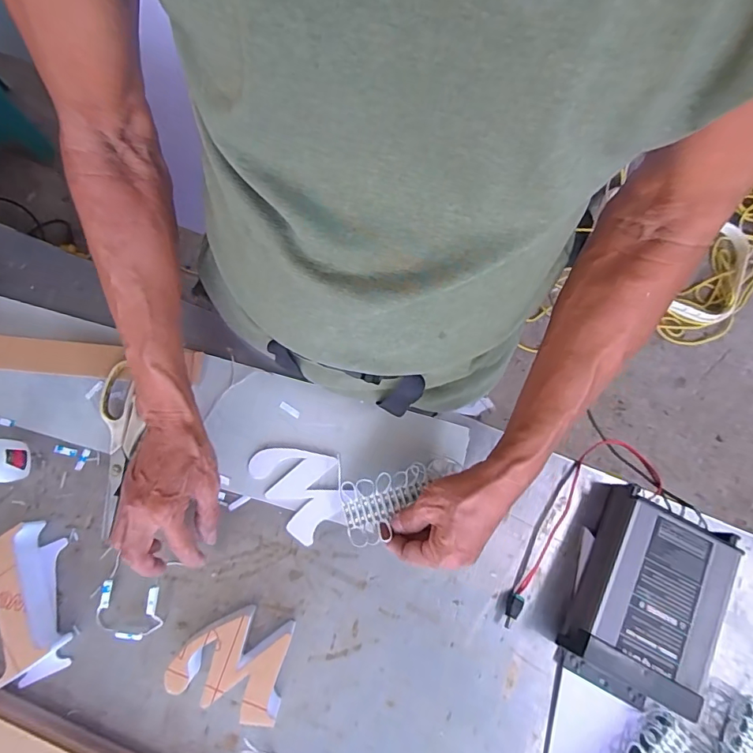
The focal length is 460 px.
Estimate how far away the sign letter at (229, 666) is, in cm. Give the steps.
Endpoints: (167, 666), (279, 708)
Real size ≈ 11.6 cm
Apparent size = √((279 - 167)² + (708 - 666)²) = 120 px
Depth = focal length × real size / apparent size = 460 × 11.6 / 120 = 44.5 cm
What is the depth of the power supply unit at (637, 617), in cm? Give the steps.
Endpoints: (683, 518), (625, 685)
Real size ≈ 17.4 cm
Apparent size = √((683 - 625)² + (685 - 518)²) = 177 px
Depth = focal length × real size / apparent size = 460 × 17.4 / 177 = 45.2 cm
